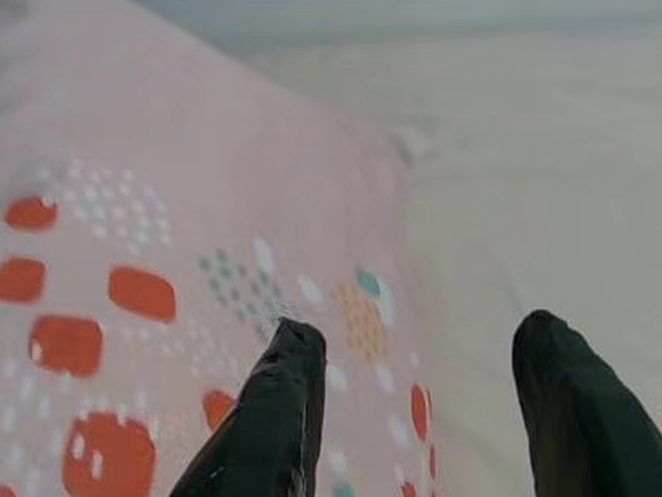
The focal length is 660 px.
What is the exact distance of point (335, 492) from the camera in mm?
286

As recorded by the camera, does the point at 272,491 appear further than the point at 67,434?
No

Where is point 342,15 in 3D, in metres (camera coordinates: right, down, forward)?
(0.015, -0.299, 0.860)

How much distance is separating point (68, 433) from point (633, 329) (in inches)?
17.06

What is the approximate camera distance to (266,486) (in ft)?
0.222

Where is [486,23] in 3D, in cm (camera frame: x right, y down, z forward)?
(20.6, -29.7, 88.0)

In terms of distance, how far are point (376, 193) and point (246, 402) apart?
0.492 m

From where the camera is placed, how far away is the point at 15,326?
0.246m

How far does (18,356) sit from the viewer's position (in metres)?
0.237

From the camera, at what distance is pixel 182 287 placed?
30.4 cm

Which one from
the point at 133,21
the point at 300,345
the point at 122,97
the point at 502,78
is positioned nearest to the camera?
the point at 300,345

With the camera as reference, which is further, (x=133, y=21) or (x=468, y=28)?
(x=468, y=28)

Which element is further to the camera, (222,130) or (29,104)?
(222,130)

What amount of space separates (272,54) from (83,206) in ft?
1.979

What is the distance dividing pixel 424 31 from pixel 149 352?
0.725 metres

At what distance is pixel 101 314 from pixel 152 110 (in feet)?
0.605

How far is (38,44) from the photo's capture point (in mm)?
400

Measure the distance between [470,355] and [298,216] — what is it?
0.579ft

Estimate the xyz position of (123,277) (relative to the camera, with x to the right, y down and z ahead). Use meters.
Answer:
(-0.089, 0.013, 0.285)

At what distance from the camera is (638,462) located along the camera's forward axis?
0.067 m

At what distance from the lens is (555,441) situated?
8.1 centimetres

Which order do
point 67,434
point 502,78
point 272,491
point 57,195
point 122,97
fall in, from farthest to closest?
point 502,78
point 122,97
point 57,195
point 67,434
point 272,491

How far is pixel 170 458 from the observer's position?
0.239 meters
